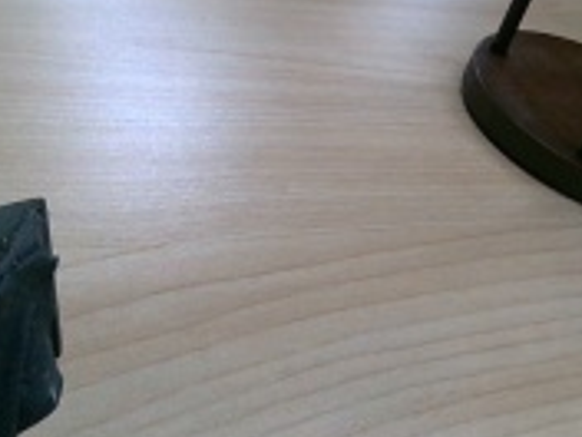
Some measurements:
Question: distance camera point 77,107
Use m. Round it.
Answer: Roughly 0.20 m from the viewpoint.

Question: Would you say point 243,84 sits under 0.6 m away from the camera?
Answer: Yes.

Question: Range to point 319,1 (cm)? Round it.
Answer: It's 30 cm away.

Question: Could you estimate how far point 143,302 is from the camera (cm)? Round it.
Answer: That's 16 cm.

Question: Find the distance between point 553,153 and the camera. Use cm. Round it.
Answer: 24 cm or so.

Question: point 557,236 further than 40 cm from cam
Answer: No.

